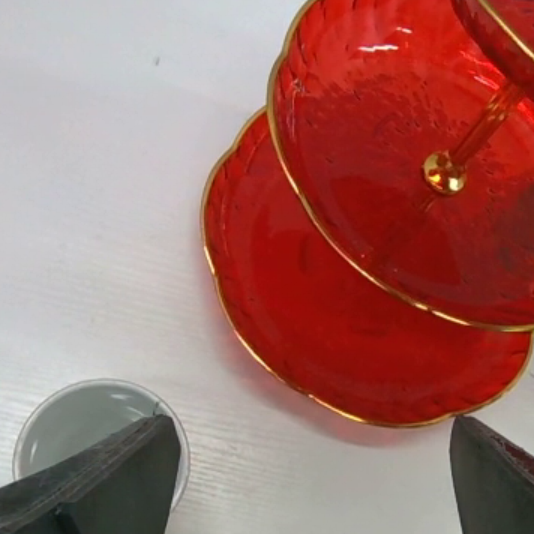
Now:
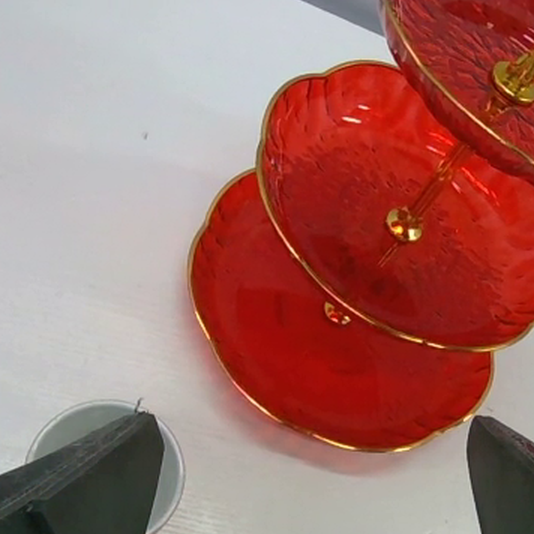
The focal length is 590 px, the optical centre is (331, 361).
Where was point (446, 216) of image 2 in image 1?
[495, 164]
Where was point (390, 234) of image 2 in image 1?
[427, 184]
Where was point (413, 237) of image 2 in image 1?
[453, 189]
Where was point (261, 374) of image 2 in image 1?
[280, 337]
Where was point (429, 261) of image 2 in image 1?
[469, 219]
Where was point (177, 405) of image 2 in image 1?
[189, 369]
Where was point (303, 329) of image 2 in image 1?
[328, 285]
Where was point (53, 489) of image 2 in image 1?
on the gripper
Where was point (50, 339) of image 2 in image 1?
[52, 296]
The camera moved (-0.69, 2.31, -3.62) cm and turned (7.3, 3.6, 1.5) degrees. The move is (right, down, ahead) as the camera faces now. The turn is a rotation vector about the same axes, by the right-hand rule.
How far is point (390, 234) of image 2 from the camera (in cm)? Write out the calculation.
Match in image 1: (427, 184)
Lens distortion: small
Without the rotation = (427, 184) rotated by (-7.3, -3.6, -1.5) degrees = (383, 263)
Shift in y = 263 - 234 = 29 px
Pixels from centre = 263 - 361 = -98 px
Depth = (focal length * move down - pixels from centre * move ahead) / shift = (590 * 2.31 - (-98) * (-3.62)) / 29 = (1362.9 - 354.76) / 29 = 1008.14 / 29 = 34.8 cm
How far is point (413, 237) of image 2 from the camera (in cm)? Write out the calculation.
Match in image 1: (453, 189)
Lens distortion: small
Without the rotation = (453, 189) rotated by (-7.3, -3.6, -1.5) degrees = (408, 267)
Shift in y = 267 - 237 = 30 px
Pixels from centre = 267 - 361 = -94 px
Depth = (focal length * move down - pixels from centre * move ahead) / shift = (590 * 2.31 - (-94) * (-3.62)) / 30 = (1362.9 - 340.28) / 30 = 1022.62 / 30 = 34.1 cm
